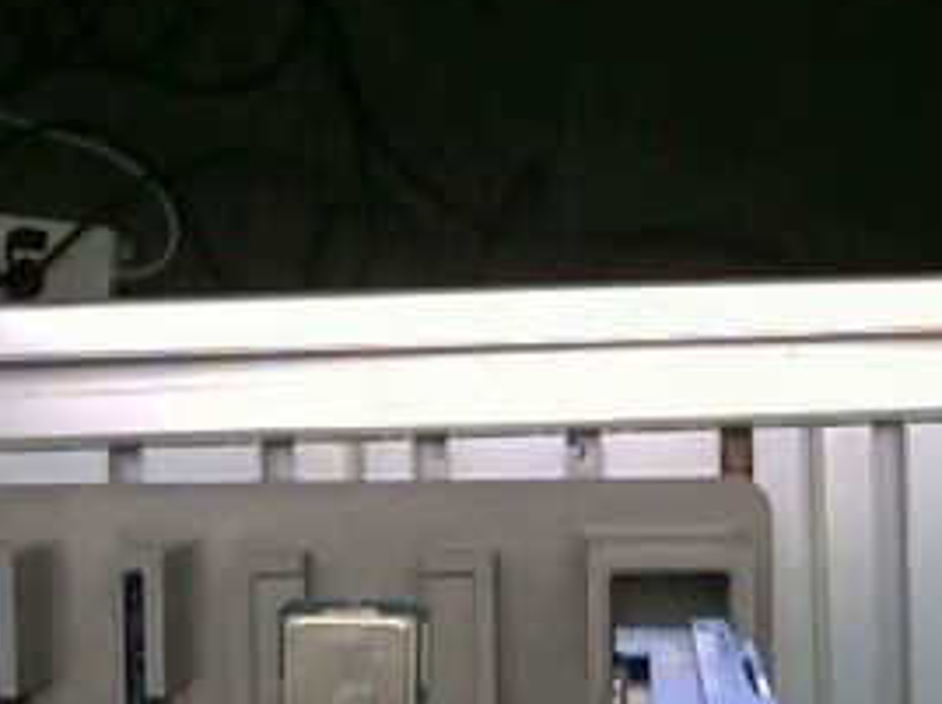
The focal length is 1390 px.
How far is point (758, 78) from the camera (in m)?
1.19
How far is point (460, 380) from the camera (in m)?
0.36
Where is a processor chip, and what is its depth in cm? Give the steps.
Pixel: (348, 653)
Opposite edges: (285, 677), (421, 677)
Size in the image = 421 - 285 = 136 px
True size: about 3.4 cm
Depth = focal length * true size / size in the image = 1390 * 3.4 / 136 = 34.8 cm
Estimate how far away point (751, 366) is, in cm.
36.4
